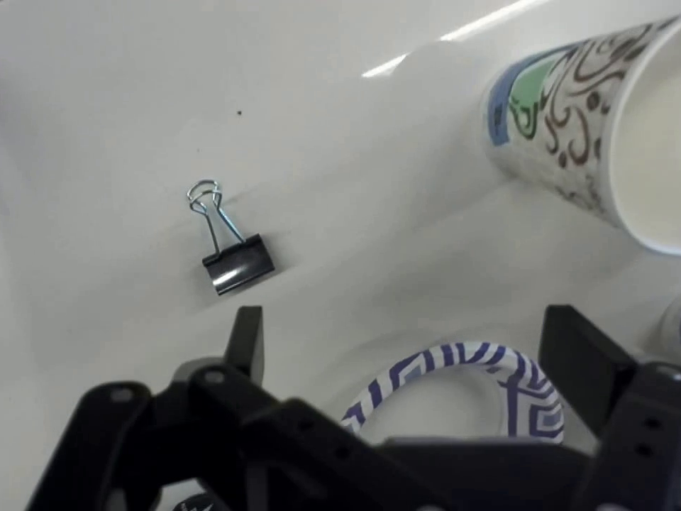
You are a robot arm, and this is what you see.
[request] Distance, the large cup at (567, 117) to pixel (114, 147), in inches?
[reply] roughly 7.7 inches
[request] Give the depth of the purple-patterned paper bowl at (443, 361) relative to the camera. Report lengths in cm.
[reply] roughly 28.5 centimetres
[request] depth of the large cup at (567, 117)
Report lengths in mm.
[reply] roughly 199 millimetres
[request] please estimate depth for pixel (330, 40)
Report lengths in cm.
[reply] roughly 25.1 centimetres
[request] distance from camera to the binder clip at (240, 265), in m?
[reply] roughly 0.265 metres
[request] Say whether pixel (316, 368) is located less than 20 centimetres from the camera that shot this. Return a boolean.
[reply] false
